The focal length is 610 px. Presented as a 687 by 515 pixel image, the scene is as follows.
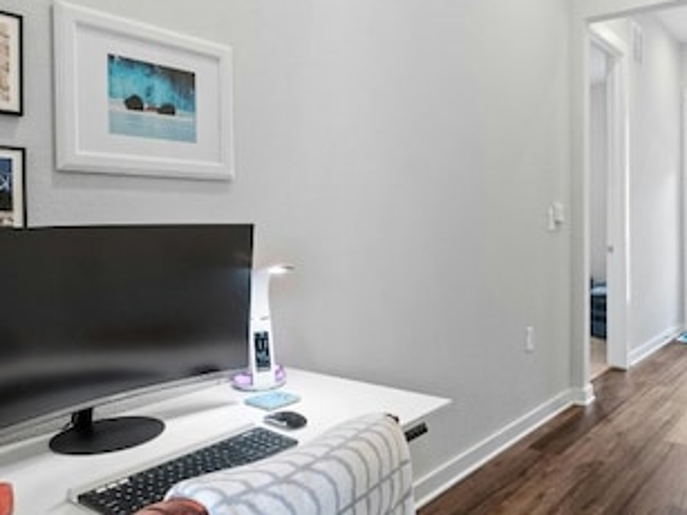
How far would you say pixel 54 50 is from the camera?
4.81 ft

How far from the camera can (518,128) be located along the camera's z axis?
3.13m

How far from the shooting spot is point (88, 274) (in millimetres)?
1347

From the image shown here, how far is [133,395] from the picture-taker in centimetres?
144

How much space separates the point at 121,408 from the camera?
1.59 m

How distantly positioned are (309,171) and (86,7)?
0.81m

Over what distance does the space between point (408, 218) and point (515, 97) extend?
114cm

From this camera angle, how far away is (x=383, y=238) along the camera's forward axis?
7.70ft

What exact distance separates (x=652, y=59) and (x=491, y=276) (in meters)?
3.36

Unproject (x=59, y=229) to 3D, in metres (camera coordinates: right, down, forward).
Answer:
(-0.56, -0.06, 1.29)

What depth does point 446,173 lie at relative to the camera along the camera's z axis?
265 cm

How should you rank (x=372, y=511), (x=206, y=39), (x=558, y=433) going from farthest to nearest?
(x=558, y=433)
(x=206, y=39)
(x=372, y=511)

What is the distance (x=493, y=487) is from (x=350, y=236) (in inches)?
52.4

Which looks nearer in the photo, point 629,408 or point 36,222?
point 36,222

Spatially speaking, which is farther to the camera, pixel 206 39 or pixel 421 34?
pixel 421 34

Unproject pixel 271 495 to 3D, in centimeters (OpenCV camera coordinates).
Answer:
(-6, 23, 61)

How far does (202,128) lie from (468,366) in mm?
1664

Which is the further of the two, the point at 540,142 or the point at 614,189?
the point at 614,189

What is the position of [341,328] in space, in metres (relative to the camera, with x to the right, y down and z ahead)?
(0.00, 0.25, 2.18)

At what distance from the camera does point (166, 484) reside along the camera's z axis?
45.2 inches

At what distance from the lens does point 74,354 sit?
1340 mm

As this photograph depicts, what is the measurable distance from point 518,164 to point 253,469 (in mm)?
2787

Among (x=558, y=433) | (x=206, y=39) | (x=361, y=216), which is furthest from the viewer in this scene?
(x=558, y=433)
